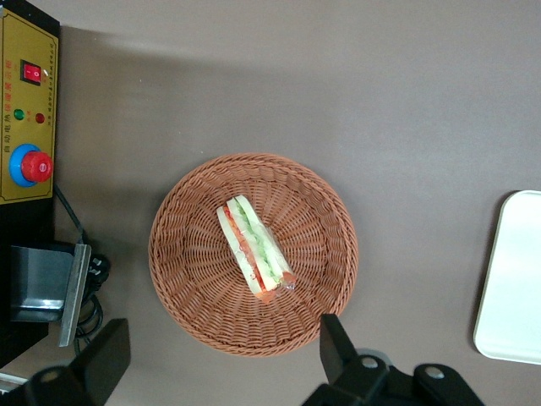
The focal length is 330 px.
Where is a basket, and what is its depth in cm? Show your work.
Location: (199, 283)
Endpoints: (182, 326), (323, 180)
Size in pixels = √((323 − 182)² + (326 − 180)²) = 203 px
True size ≈ 29.2 cm
Distance = focal length × true size / size in pixels = 330 × 29.2 / 203 = 47.5 cm
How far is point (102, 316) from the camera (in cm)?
53.6
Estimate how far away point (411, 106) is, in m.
0.476
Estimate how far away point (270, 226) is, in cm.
48.8
